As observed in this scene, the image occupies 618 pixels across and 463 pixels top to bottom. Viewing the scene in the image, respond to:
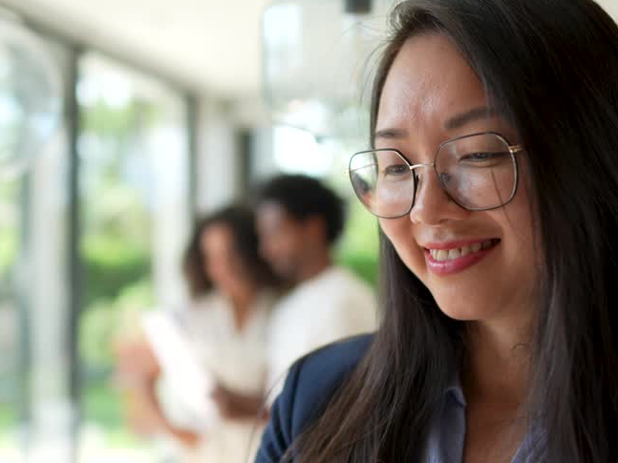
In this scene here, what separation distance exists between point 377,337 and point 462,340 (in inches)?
4.2

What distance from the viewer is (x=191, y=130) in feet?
20.1

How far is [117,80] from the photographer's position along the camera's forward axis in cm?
505

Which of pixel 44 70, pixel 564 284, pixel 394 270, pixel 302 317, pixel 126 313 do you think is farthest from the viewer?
pixel 126 313

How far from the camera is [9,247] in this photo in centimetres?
399

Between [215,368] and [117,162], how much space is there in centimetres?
248

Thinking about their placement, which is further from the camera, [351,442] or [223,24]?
[223,24]

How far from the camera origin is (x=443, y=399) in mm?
1053

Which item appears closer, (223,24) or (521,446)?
(521,446)

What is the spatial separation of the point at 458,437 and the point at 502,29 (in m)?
0.46

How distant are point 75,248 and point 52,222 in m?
0.19

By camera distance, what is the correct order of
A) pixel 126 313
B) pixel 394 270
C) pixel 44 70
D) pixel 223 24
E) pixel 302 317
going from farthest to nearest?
pixel 126 313 > pixel 223 24 > pixel 302 317 > pixel 44 70 > pixel 394 270

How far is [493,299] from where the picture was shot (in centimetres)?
93

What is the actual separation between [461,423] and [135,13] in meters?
3.46

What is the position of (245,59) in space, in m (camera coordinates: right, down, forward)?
(-0.38, -1.02, 5.16)

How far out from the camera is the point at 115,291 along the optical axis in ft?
16.5

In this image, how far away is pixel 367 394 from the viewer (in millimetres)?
1054

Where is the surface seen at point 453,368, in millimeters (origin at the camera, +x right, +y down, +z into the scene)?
(174, 166, 1070)

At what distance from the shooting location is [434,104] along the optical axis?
92 centimetres

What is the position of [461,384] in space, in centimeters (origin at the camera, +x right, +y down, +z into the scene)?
(18, 19, 107)

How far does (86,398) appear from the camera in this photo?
14.9 ft

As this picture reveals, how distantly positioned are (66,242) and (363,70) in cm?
342

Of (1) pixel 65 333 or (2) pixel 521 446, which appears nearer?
(2) pixel 521 446
